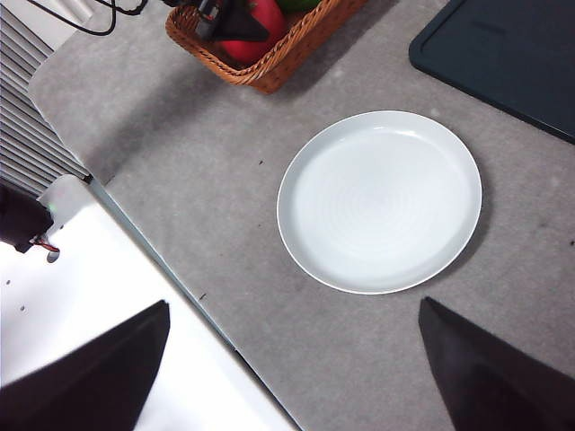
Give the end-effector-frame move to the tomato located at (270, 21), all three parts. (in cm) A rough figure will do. Expressed in the hand's own frame, the displacement to the tomato located at (270, 21) is 3cm to the left, 11cm up and 42cm forward.
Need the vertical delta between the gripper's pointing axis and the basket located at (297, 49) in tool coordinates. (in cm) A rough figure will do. In the tool frame, the up-or-down offset from the tool line to the basket located at (297, 49) is 8cm up.
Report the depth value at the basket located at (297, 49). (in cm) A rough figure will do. The distance from the camera to the basket located at (297, 49) is 46cm.
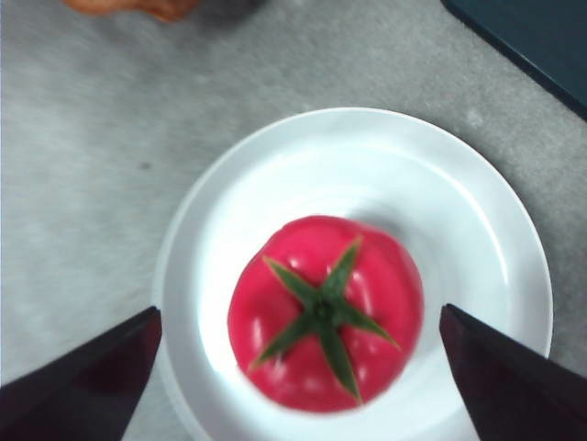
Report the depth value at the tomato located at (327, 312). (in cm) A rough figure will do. The distance from the camera to the tomato located at (327, 312) is 15cm.
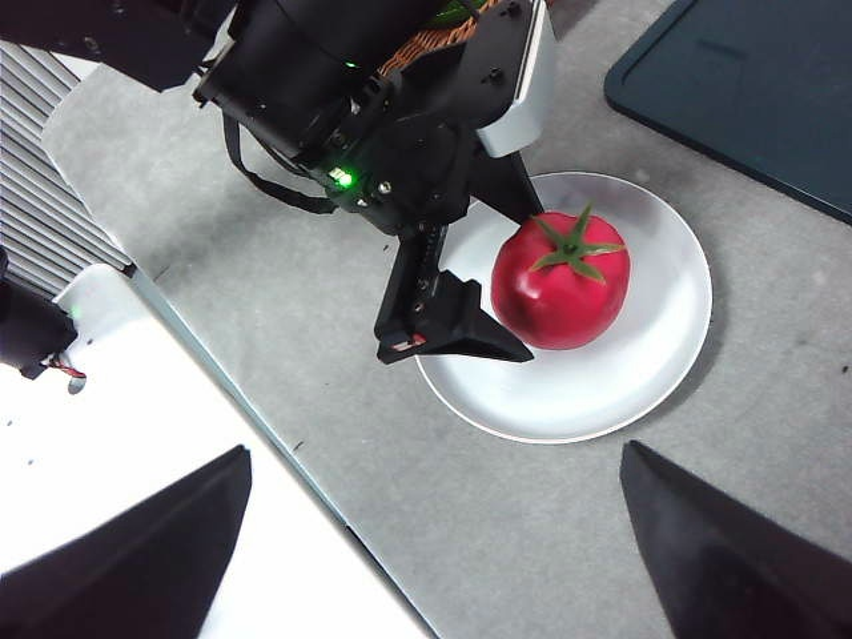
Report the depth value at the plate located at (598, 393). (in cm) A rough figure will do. The distance from the camera to the plate is 35cm.
